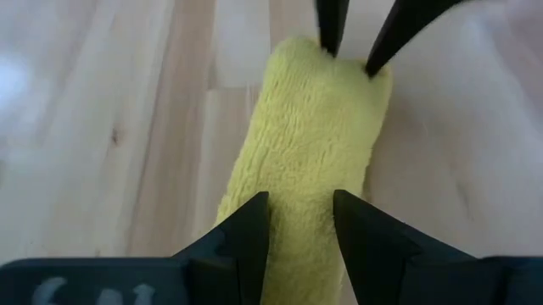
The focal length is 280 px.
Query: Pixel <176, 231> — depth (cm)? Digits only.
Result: 14.3
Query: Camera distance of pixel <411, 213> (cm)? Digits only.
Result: 13.1
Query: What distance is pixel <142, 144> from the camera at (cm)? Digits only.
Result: 17.1
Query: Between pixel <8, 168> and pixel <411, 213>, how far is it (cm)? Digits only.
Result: 24.5
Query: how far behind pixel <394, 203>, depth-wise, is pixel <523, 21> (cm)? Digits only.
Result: 3.8
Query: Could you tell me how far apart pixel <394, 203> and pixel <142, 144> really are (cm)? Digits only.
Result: 15.0
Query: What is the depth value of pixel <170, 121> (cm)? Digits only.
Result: 17.6
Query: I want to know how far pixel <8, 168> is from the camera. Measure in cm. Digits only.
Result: 17.8
